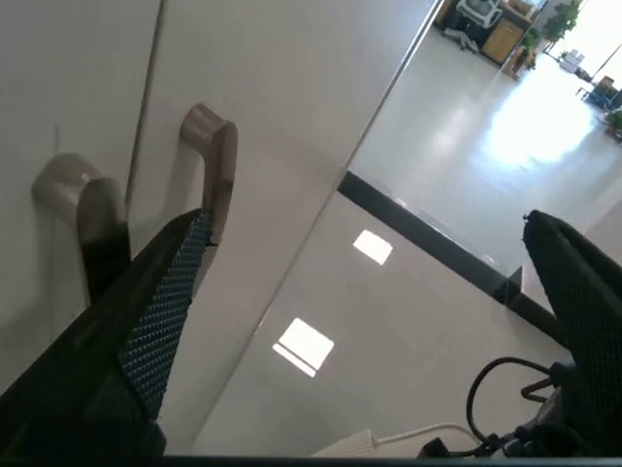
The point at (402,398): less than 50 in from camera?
Yes.
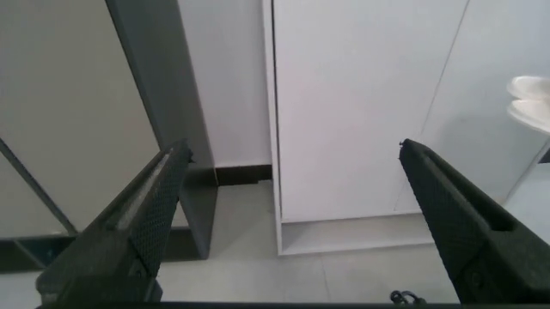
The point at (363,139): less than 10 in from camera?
No.
